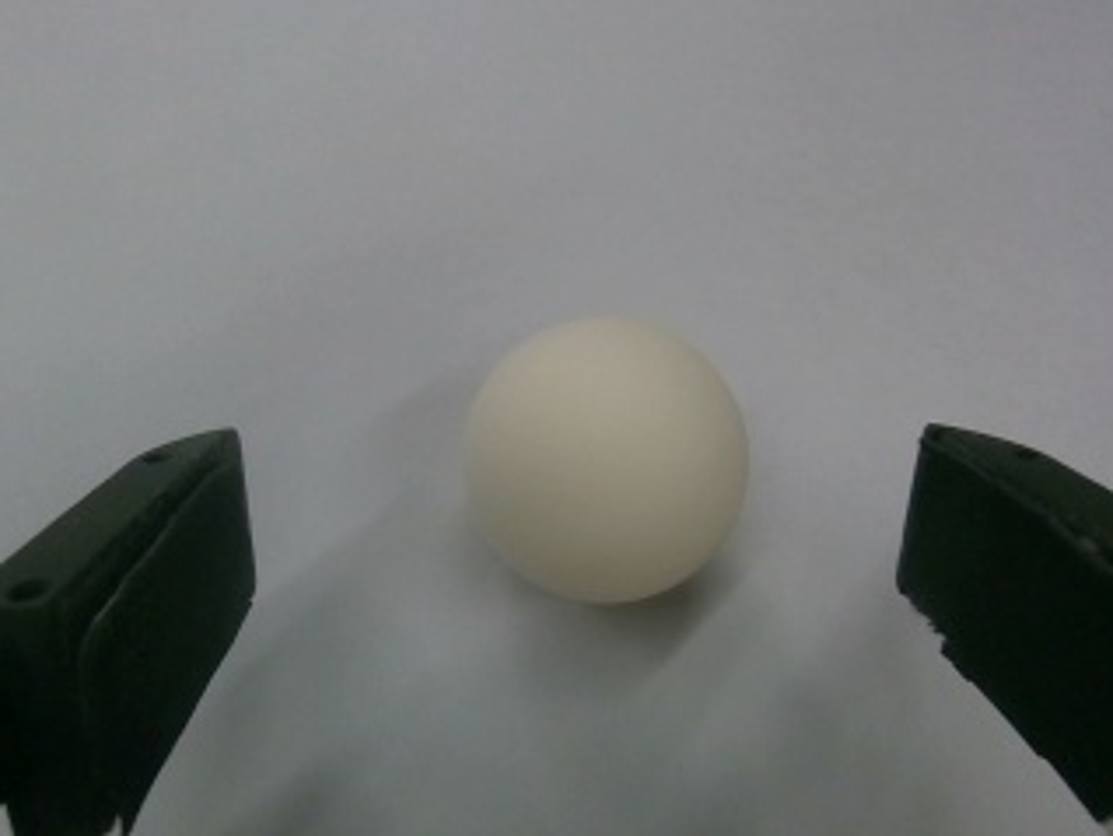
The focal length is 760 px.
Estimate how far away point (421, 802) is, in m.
0.10
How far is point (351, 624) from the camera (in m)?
0.11
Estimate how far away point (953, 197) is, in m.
0.18
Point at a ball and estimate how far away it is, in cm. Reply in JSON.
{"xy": [607, 456], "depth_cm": 8.9}
